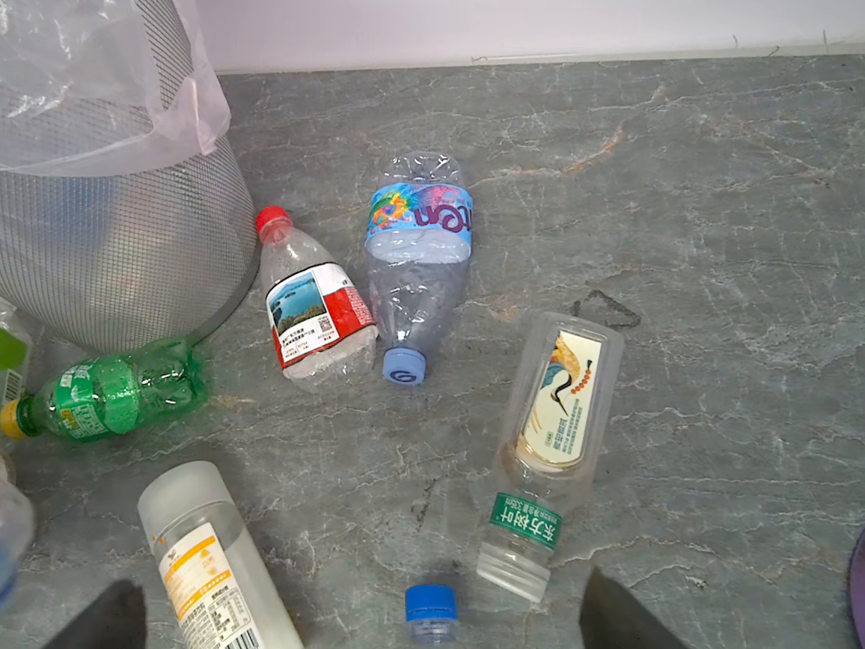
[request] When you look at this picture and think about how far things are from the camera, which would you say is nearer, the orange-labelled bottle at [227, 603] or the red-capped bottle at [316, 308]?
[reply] the orange-labelled bottle
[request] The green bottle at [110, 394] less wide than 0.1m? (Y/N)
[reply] Y
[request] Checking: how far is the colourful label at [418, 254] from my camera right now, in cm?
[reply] 40.2cm
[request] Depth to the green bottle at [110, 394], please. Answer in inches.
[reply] 14.9in
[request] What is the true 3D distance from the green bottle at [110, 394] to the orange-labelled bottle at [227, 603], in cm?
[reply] 17.4cm
